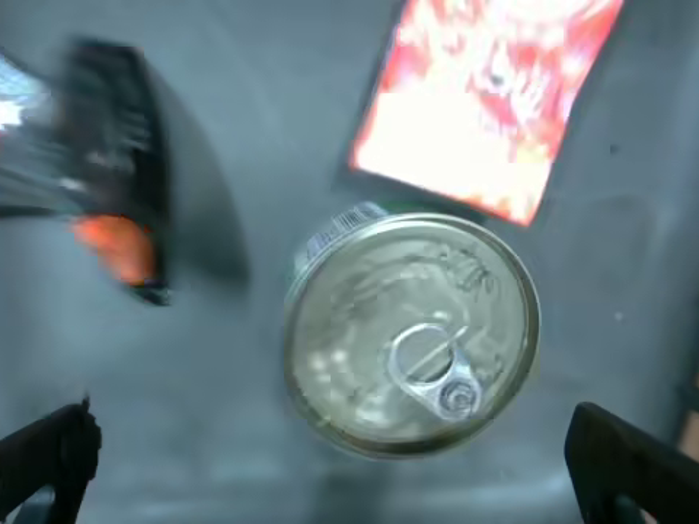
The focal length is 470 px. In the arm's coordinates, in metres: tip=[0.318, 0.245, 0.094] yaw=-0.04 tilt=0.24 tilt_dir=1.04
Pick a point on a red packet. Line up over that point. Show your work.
Red packet: pixel (484, 95)
Where the gripper would land: (311, 347)
Offset right in the image: about 0.043 m
Offset up in the image: about 0.069 m
Image right, in the arm's axes = (cos(yaw), sin(yaw)) = (cos(-0.04), sin(-0.04)) = (0.999, -0.040)
Image up, in the arm's axes = (-sin(yaw), cos(yaw)) = (0.040, 0.999)
Move = offset right * image right + offset up * image up = 0.043 * (0.999, -0.040) + 0.069 * (0.040, 0.999) = (0.046, 0.067) m
New position = tip + move = (0.318, 0.245) + (0.046, 0.067) = (0.364, 0.312) m
Distance to move = sqrt(0.046^2 + 0.067^2) = 0.081 m
Lined up before moving (within 0.02 m)? 0.081 >= 0.02, so no
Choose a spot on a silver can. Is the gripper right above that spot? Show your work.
Silver can: pixel (411, 335)
Where the gripper would land: (311, 347)
Offset right in the image: about 0.028 m
Offset up in the image: about 0.002 m
Image right, in the arm's axes = (cos(yaw), sin(yaw)) = (cos(-0.04), sin(-0.04)) = (0.999, -0.040)
Image up, in the arm's axes = (-sin(yaw), cos(yaw)) = (0.040, 0.999)
Move = offset right * image right + offset up * image up = 0.028 * (0.999, -0.040) + 0.002 * (0.040, 0.999) = (0.028, 0.001) m
New position = tip + move = (0.318, 0.245) + (0.028, 0.001) = (0.346, 0.246) m
Distance to move = sqrt(0.028^2 + 0.001^2) = 0.028 m
Lined up (within 0.02 m)? 0.028 >= 0.02, so no
